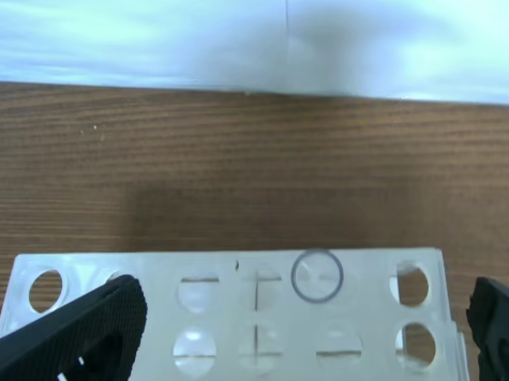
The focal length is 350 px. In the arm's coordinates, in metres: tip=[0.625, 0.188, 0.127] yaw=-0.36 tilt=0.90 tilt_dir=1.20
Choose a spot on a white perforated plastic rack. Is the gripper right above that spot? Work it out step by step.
White perforated plastic rack: at (292, 315)
Going straight down, the gripper lands at: (305, 310)
Offset right in the picture ≈ -0.006 m
Offset up in the picture ≈ -0.002 m
Picture right, in the arm's axes = (cos(yaw), sin(yaw)) = (cos(-0.36), sin(-0.36)) = (0.936, -0.352)
Picture up, in the arm's axes = (-sin(yaw), cos(yaw)) = (0.352, 0.936)
Move = offset right * picture right + offset up * picture up = -0.006 * (0.936, -0.352) + (-0.002) * (0.352, 0.936) = (-0.006, 0.000) m
Goal = tip + move = (0.625, 0.188) + (-0.006, 0.000) = (0.619, 0.188) m
Length of the move = sqrt((-0.006)^2 + 0.000^2) = 0.006 m
Lined up (within 0.02 m)? 0.006 < 0.02, so yes
